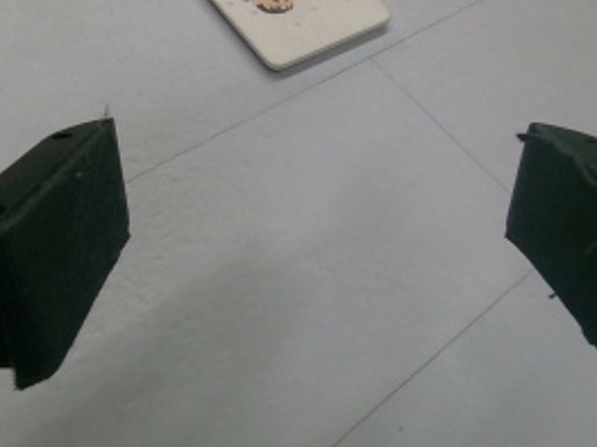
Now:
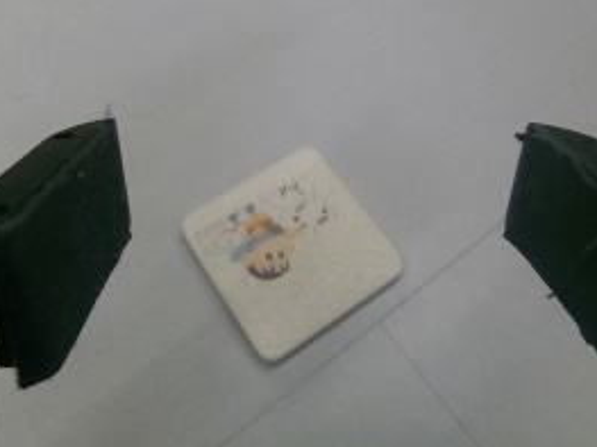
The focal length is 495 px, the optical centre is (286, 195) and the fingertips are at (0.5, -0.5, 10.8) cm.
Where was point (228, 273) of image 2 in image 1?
[240, 8]
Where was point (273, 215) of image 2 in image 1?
out of view
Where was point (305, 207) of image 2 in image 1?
out of view
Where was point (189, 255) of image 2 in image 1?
[206, 1]
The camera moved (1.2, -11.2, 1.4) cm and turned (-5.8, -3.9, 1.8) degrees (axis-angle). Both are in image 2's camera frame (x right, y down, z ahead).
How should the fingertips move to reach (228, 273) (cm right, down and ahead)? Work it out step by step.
Match in image 1: (240, 8)
Lens distortion: small
With the camera's turn undone = (240, 8) rotated by (5.8, 3.9, -1.8) degrees = (266, -50)
Parallax in y = -50 − 273 = -323 px
Pixels from centre = -50 − 195 = -245 px
Depth = (focal length × move down − pixels from centre × move ahead) ÷ parallax = (495 × (-11.2) − (-245) × 1.4) ÷ (-323) = (-5544 − (-343)) ÷ (-323) = -5201 ÷ (-323) = 16.1 cm
Right of the camera = (x − centre x) × depth ÷ focal length = (228 − 286) × 16.1 ÷ 495 = -1.9 cm
Down from the camera = (y − centre y) × depth ÷ focal length = (273 − 195) × 16.1 ÷ 495 = 2.5 cm
Offset = (right, down, depth) − fingertips = (-1.9, 2.5, 16.1) − (0.5, -0.5, 10.8) = (-2.4, 3.0, 5.3) cm
Between the fingers? no
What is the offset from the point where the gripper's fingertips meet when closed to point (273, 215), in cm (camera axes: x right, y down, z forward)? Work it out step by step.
Match in image 1: out of view, so can't triangulate
Estimated depth ≈ 16.9 cm
Right of the camera = (x − centre x) × depth ÷ focal length = (273 − 286) × 16.9 ÷ 495 = -0.4 cm
Down from the camera = (y − centre y) × depth ÷ focal length = (215 − 195) × 16.9 ÷ 495 = 0.7 cm
Offset = (right, down, depth) − fingertips = (-0.4, 0.7, 16.9) − (0.5, -0.5, 10.8) = (-0.9, 1.2, 6.1) cm
Between the fingers? no
